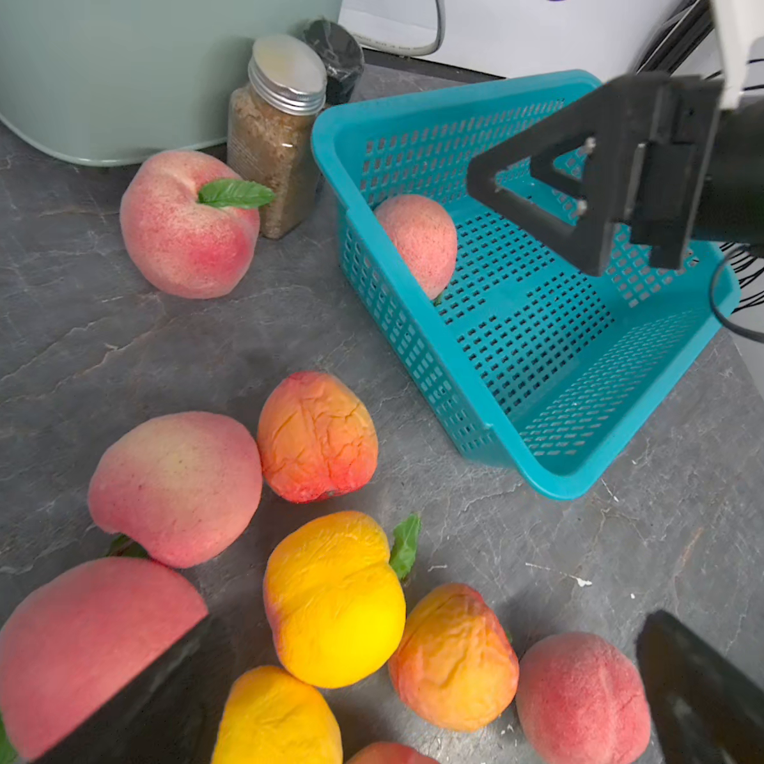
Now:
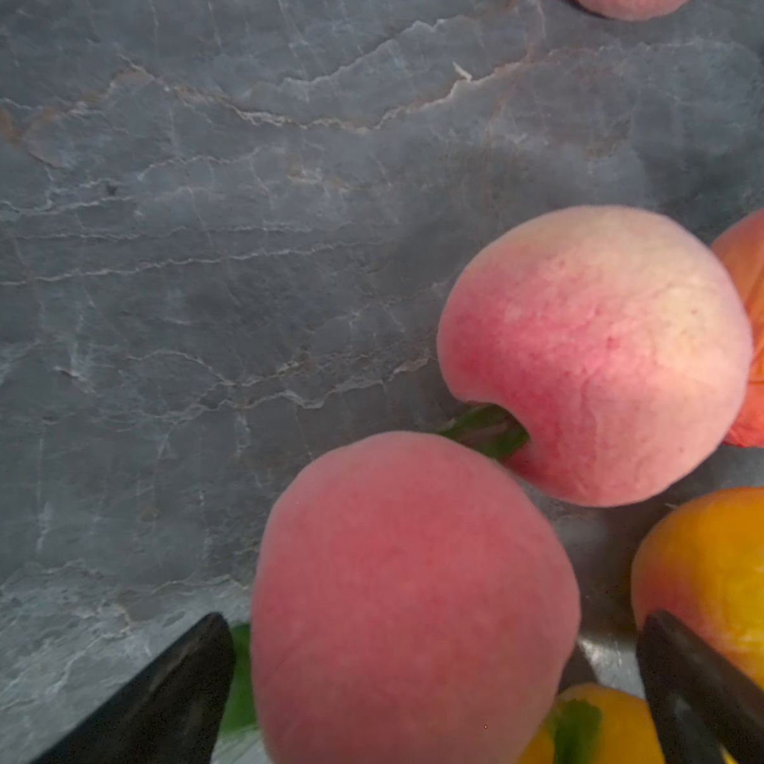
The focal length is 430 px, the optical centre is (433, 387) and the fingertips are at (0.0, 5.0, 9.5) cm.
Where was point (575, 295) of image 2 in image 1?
[123, 471]
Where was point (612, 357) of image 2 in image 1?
[142, 493]
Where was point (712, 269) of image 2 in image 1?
[199, 436]
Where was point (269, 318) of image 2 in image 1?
out of view
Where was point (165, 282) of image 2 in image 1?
out of view
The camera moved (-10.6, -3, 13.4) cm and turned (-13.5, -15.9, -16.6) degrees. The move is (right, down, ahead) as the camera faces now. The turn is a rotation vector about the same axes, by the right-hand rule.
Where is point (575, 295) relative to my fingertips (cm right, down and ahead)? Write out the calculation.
Match in image 1: (123, 471)
Lens distortion: small
Corrected for the turn = (123, 471) rotated by (13.5, 15.9, 16.6) degrees = (280, 301)
Parallax in x = 280 - 575 = -295 px
Pixels from centre = 280 - 433 = -153 px
Depth = (focal length · move right - pixels from centre · move ahead) / parallax = (430 · (-10.6) - (-153) · 13.4) / (-295) = (-4558 - (-2050.2)) / (-295) = -2507.8 / (-295) = 8.5 cm
Right of the camera = (x - centre x) · depth / focal length = (575 - 433) · 8.5 / 430 = 2.8 cm
Down from the camera = (y - centre y) · depth / focal length = (295 - 387) · 8.5 / 430 = -1.8 cm
From the fingertips = (right, down, depth) - fingertips = (2.8, -1.8, 8.5) - (0.0, 5.0, 9.5) = (2.8, -6.8, -1.0) cm
Would the fingertips close on that exact spot? no
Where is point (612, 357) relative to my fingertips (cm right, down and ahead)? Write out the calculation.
Match in image 1: (142, 493)
Lens distortion: small
Corrected for the turn = (142, 493) rotated by (13.5, 15.9, 16.6) degrees = (291, 324)
Parallax in x = 291 - 612 = -321 px
Pixels from centre = 291 - 433 = -142 px
Depth = (focal length · move right - pixels from centre · move ahead) / parallax = (430 · (-10.6) - (-142) · 13.4) / (-321) = (-4558 - (-1902.8)) / (-321) = -2655.2 / (-321) = 8.3 cm
Right of the camera = (x - centre x) · depth / focal length = (612 - 433) · 8.3 / 430 = 3.5 cm
Down from the camera = (y - centre y) · depth / focal length = (357 - 387) · 8.3 / 430 = -0.6 cm
From the fingertips = (right, down, depth) - fingertips = (3.5, -0.6, 8.3) - (0.0, 5.0, 9.5) = (3.5, -5.6, -1.2) cm
Would the fingertips close on that exact spot? no
